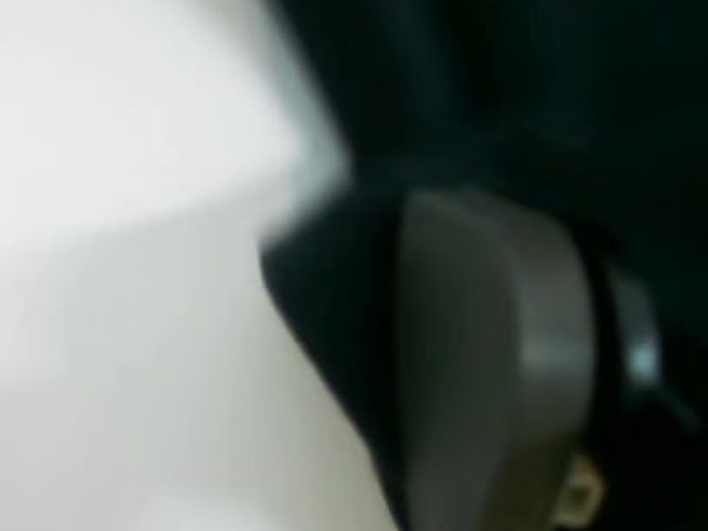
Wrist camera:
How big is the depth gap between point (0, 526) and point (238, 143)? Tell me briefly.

Roughly 2.5cm.

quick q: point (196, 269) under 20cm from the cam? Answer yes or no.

Yes.

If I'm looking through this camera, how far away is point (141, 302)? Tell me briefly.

Estimated at 14.5cm.

